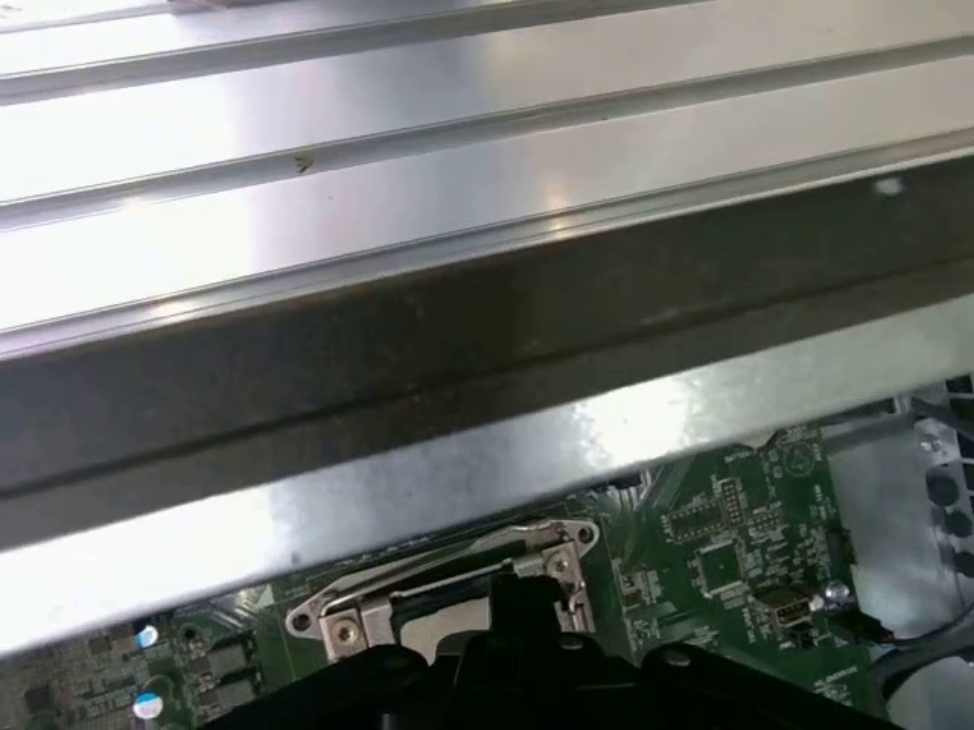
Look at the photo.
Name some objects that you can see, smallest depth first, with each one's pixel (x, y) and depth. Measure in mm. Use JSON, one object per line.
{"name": "metal cpu socket", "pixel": [417, 603], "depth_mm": 185}
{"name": "green circuit board", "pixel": [725, 551], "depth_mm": 211}

